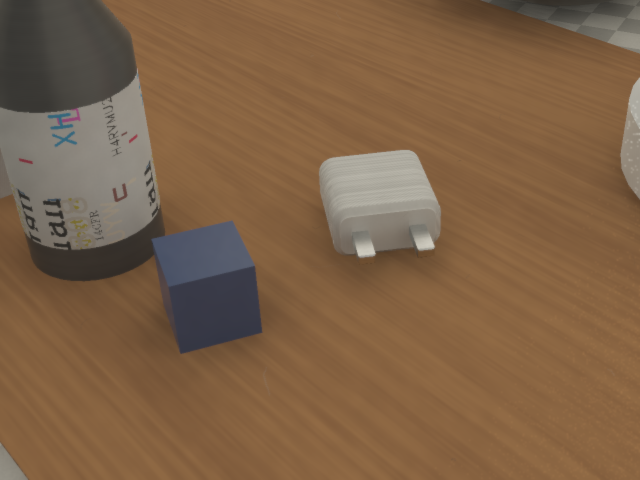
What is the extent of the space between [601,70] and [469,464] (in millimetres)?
280

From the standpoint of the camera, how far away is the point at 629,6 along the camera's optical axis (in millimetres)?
557

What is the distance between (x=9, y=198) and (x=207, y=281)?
0.14 m

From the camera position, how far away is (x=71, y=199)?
0.34 m

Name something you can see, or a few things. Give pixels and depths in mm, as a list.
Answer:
- block (207,286): 308 mm

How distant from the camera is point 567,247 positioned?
359 millimetres

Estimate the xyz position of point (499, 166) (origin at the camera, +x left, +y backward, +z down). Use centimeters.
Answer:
(-7.9, -41.1, -3.2)

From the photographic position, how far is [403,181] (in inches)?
14.26

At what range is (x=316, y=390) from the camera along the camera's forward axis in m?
0.30

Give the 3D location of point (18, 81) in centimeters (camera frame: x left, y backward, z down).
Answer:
(10.0, -30.9, -5.3)

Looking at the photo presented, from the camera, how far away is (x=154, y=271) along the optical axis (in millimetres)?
359

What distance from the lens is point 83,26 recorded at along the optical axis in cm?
31.2

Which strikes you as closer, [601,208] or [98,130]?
[98,130]

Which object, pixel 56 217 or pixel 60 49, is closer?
pixel 60 49

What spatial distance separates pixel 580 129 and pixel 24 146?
250mm

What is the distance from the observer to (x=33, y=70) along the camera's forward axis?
308 millimetres

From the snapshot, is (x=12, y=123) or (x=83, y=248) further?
(x=83, y=248)

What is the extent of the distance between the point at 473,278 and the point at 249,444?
0.364 ft
